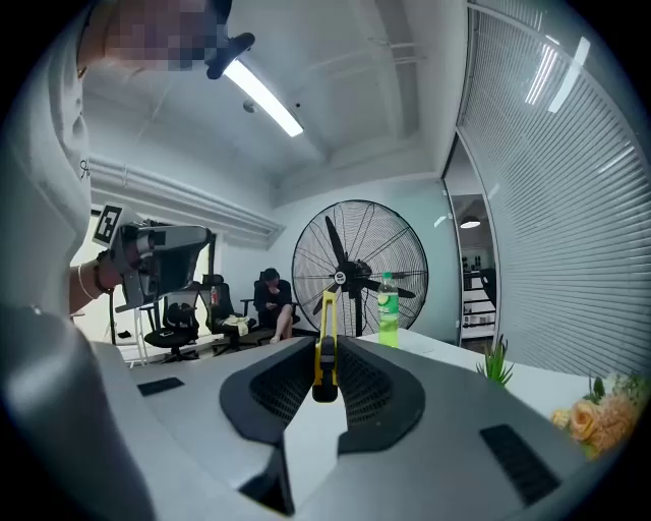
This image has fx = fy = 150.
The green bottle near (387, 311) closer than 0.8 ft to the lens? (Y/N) N
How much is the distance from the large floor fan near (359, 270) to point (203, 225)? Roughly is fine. About 8 ft.
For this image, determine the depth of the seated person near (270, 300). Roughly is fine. The seated person near (270, 300) sits about 6 ft away.
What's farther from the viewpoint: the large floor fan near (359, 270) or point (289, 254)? Point (289, 254) is further.
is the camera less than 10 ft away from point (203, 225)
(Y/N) Y
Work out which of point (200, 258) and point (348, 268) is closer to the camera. Point (348, 268), it seems.
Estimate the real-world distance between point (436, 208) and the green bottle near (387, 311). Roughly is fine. approx 7 ft
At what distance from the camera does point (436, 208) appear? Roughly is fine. Looks like 6 ft.
